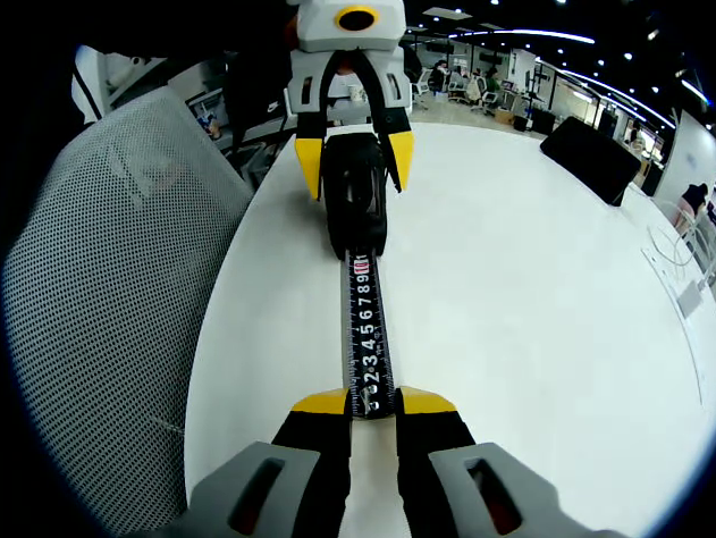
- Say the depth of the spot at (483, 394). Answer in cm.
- It's roughly 11.3 cm from the lens.
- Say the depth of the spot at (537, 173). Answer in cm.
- It's roughly 30.1 cm from the lens.
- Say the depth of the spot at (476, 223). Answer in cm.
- It's roughly 21.3 cm from the lens.
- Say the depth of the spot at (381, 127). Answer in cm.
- It's roughly 16.0 cm from the lens.
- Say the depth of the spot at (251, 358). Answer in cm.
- It's roughly 14.1 cm from the lens.
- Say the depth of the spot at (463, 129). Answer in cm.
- It's roughly 43.8 cm from the lens.
